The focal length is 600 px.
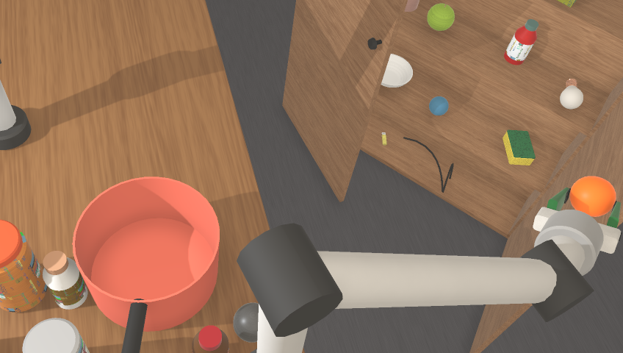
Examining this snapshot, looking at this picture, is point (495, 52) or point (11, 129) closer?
point (11, 129)

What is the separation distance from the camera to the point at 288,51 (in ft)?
7.376

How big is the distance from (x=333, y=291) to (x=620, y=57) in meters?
1.293

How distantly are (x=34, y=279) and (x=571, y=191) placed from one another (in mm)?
782

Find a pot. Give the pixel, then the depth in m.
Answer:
(148, 254), 0.943 m

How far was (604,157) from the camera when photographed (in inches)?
50.16

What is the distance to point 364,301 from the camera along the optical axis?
1.752ft

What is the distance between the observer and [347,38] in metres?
1.510

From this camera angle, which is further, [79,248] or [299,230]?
[79,248]

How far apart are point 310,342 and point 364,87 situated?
0.695 meters

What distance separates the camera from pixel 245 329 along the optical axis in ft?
2.787

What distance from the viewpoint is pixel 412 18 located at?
1621 mm

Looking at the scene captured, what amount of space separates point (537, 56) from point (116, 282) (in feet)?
4.037

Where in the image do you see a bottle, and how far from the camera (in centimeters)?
(210,340), 77.6 centimeters

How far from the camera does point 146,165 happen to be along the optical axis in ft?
3.420

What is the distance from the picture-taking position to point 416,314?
1.706 m

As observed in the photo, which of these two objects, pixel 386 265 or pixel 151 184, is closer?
pixel 386 265

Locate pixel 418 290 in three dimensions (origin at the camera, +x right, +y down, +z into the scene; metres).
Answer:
(0.100, 0.106, 0.561)

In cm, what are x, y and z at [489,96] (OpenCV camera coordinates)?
(52.9, -23.7, 177.6)

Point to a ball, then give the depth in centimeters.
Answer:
[247,322], 85.0 centimeters
